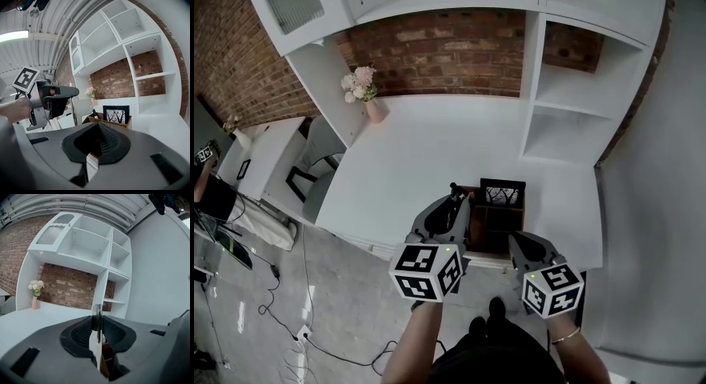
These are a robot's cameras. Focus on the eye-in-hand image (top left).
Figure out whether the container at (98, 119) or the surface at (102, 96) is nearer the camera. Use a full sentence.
Of the surface at (102, 96) and the container at (98, 119), the shallower in depth is the container at (98, 119).
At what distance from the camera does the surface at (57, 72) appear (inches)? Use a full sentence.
The depth of the surface at (57, 72) is 106.9 inches.
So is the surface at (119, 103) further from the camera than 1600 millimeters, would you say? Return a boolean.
False
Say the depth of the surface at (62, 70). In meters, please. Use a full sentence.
The surface at (62, 70) has a depth from the camera of 1.966 meters.
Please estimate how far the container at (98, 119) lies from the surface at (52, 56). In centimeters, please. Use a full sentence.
In the real scene, the container at (98, 119) and the surface at (52, 56) are separated by 250.3 centimeters, point to point.
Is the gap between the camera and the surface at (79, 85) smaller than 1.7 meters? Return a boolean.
True
